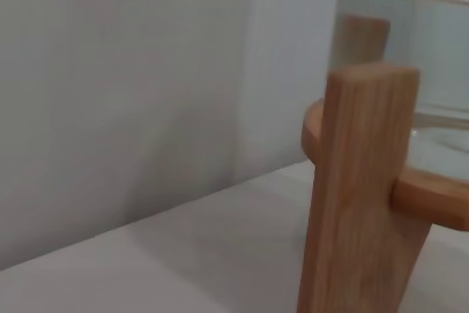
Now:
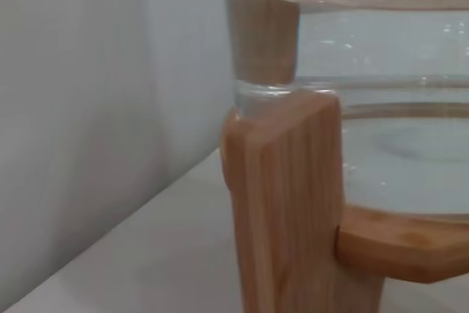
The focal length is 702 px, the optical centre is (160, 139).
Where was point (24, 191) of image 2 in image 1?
[118, 147]
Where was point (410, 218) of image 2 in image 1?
[457, 182]
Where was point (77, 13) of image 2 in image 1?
[197, 12]
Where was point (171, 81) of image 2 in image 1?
[255, 97]
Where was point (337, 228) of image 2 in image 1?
[396, 178]
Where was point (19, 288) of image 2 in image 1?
[92, 230]
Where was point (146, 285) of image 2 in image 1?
[202, 251]
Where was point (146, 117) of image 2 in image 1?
[227, 120]
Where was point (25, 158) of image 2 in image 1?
[126, 120]
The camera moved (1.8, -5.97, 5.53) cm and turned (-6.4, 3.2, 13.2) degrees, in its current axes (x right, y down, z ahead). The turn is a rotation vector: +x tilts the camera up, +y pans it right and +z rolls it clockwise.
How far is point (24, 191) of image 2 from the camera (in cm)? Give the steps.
Same point in image 1: (118, 147)
Lens distortion: small
Corrected for the turn = (118, 147) rotated by (6.4, -3.2, -13.2) degrees = (72, 83)
Parallax in y = 83 - 191 = -108 px
Pixels from centre = 83 - 139 = -56 px
Depth = (focal length * move down - pixels from centre * move ahead) / parallax = (702 * (-5.97) - (-56) * 5.53) / (-108) = (-4190.94 - (-309.68)) / (-108) = -3881.26 / (-108) = 35.9 cm
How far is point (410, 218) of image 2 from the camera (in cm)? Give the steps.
Same point in image 1: (457, 182)
Lens distortion: small
Corrected for the turn = (457, 182) rotated by (6.4, -3.2, -13.2) degrees = (406, 41)
Parallax in y = 41 - 218 = -177 px
Pixels from centre = 41 - 139 = -98 px
Depth = (focal length * move down - pixels from centre * move ahead) / parallax = (702 * (-5.97) - (-98) * 5.53) / (-177) = (-4190.94 - (-541.94)) / (-177) = -3649 / (-177) = 20.6 cm
